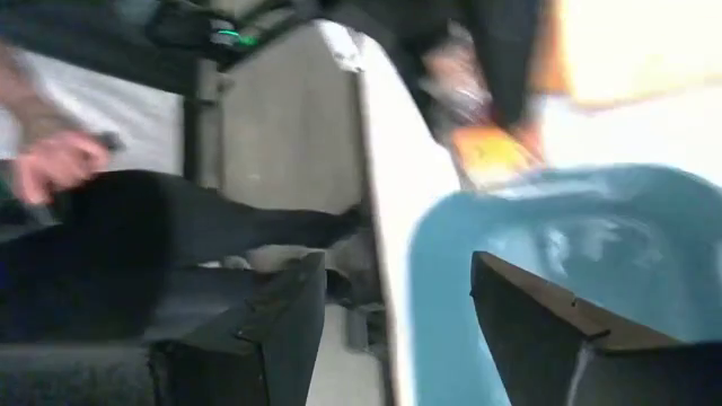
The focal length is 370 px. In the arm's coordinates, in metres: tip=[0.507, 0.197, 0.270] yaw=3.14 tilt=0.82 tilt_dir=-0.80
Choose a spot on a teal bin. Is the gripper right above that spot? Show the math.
Teal bin: at (610, 230)
Where the gripper would land: (561, 271)
Error right in the image ≈ 0.040 m
Error up in the image ≈ 0.033 m
Image right, in the arm's axes = (cos(yaw), sin(yaw)) = (cos(3.14), sin(3.14)) = (-1.000, 0.002)
Image up, in the arm's axes = (-sin(yaw), cos(yaw)) = (-0.002, -1.000)
Move = error right · image right + error up · image up = 0.040 · (-1.000, 0.002) + 0.033 · (-0.002, -1.000) = (-0.040, -0.033) m
New position = tip + move = (0.507, 0.197) + (-0.040, -0.033) = (0.467, 0.164) m
Distance to move = √((-0.040)² + (-0.033)²) = 0.052 m
Lined up (within 0.02 m)? 0.052 ≥ 0.02, so no
